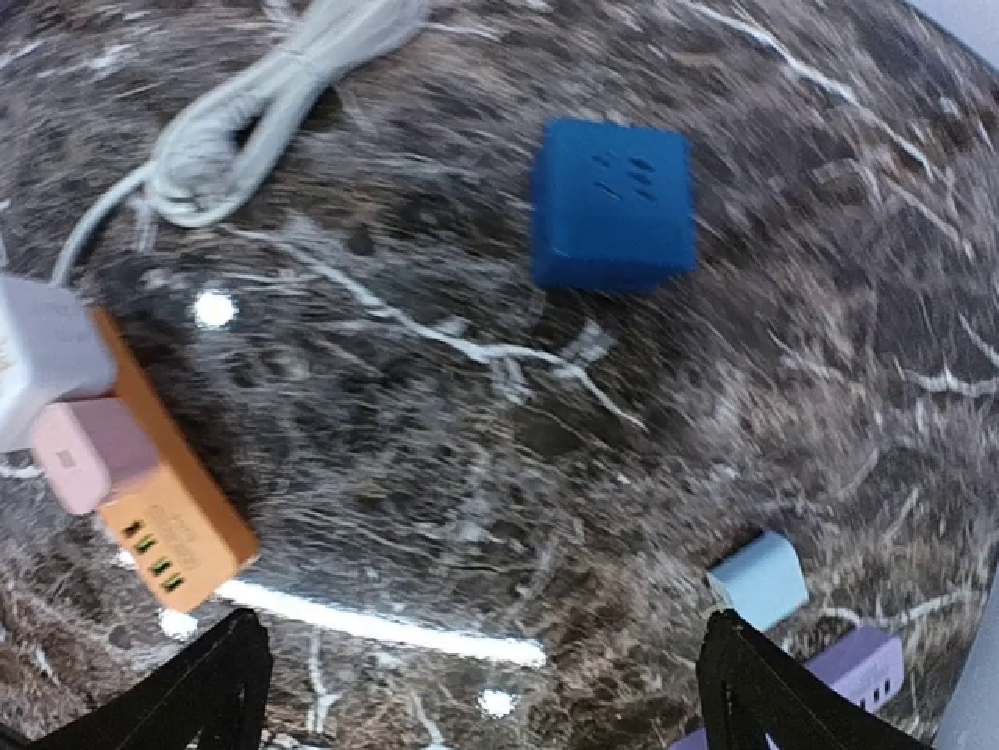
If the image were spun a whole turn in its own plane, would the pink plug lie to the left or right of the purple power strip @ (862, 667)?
Left.
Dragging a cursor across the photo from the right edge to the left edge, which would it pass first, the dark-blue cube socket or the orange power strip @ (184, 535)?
The dark-blue cube socket.
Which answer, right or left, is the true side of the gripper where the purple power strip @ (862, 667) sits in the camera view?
Right.
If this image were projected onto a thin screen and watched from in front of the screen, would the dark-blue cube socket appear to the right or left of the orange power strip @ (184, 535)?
Right.
